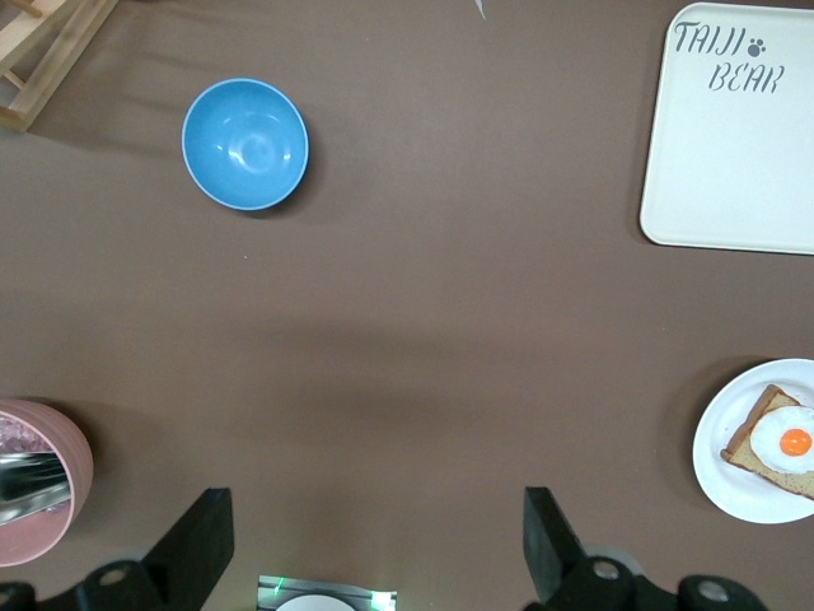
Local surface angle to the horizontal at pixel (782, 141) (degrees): 1
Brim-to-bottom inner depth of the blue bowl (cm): 4
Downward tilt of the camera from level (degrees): 80
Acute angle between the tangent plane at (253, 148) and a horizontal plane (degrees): 7
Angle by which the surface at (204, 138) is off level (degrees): 46
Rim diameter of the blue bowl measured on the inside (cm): 12
